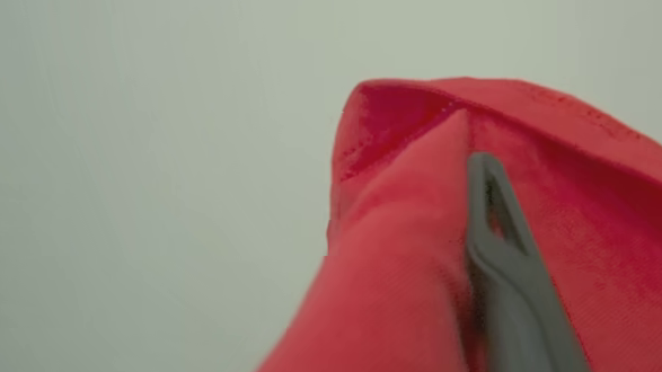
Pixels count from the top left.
real distance point (x=317, y=47) to point (x=266, y=152): 4.7 inches
real distance point (x=200, y=182) to point (x=611, y=31): 17.2 inches
real distance point (x=0, y=121) to point (x=192, y=277): 11.1 inches
farther from viewpoint point (x=192, y=277) vs point (x=611, y=31): point (x=192, y=277)
sensor-to-point (x=317, y=47) distance: 21.4 inches
point (x=200, y=182) camera depth: 24.4 inches
